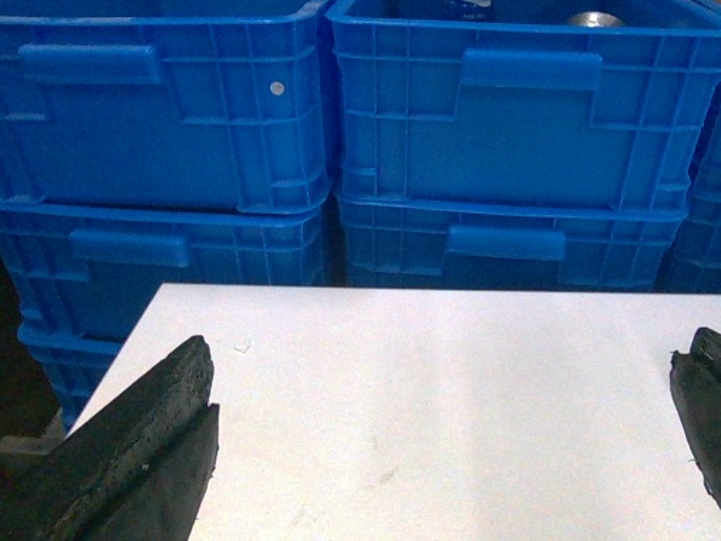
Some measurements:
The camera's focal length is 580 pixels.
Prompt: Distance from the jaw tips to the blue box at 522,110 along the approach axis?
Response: about 0.359 m

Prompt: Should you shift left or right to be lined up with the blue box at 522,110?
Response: right

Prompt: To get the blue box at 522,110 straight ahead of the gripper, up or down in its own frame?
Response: down

